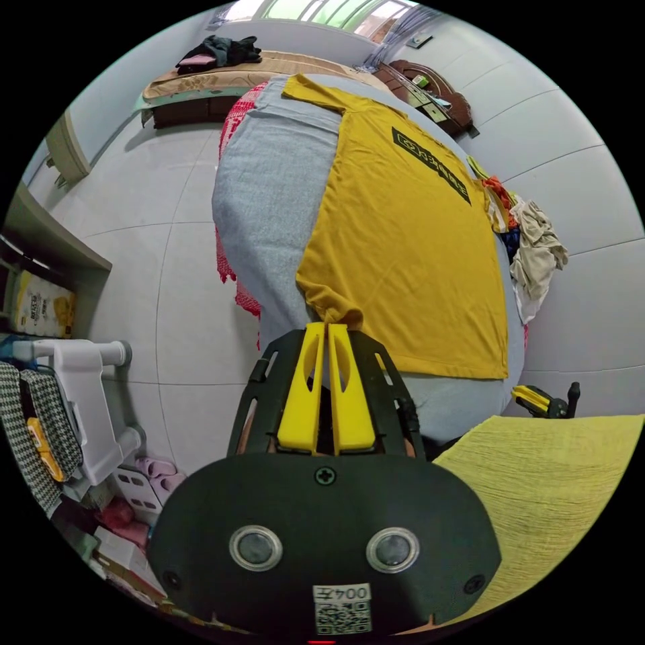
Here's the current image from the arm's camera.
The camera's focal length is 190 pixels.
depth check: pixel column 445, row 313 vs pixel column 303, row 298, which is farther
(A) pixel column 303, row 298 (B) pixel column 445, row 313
(B) pixel column 445, row 313
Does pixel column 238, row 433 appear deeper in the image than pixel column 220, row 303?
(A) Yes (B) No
(B) No
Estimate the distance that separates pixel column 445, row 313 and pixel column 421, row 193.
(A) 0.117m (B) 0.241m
(B) 0.241m
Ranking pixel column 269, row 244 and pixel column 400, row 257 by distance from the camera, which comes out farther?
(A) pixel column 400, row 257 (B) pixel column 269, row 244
(A) pixel column 400, row 257
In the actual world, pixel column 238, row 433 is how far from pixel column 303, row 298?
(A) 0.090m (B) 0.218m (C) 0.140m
(C) 0.140m
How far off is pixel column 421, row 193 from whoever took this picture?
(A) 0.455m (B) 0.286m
(B) 0.286m
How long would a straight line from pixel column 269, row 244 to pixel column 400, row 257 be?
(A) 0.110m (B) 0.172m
(B) 0.172m
